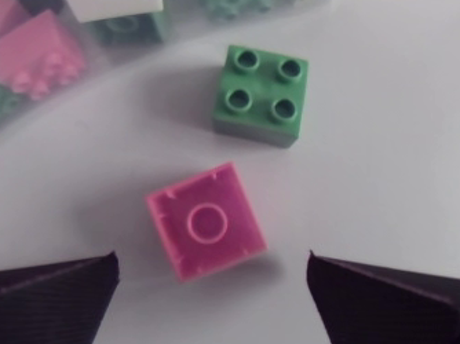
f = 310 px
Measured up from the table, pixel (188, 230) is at 2 cm.
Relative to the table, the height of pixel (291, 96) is 2 cm.
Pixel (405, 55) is 0 cm above the table.
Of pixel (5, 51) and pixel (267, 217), pixel (5, 51) is higher.
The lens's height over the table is 12 cm.
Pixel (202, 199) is 2 cm above the table.
